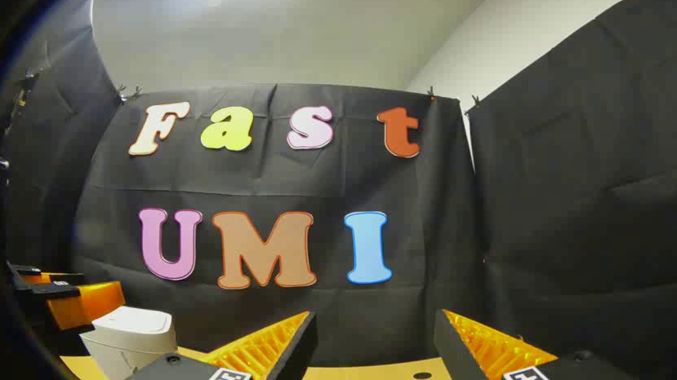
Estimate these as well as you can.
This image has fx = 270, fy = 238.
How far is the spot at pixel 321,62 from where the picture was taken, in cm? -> 221
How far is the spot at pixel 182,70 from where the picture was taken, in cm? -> 193
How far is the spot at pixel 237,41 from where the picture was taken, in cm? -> 182
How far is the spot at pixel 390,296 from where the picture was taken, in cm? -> 81
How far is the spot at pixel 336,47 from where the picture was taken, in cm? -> 204
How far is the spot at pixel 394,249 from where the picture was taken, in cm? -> 89
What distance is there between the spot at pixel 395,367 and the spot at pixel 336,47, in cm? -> 247
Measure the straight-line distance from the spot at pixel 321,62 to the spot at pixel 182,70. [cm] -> 130
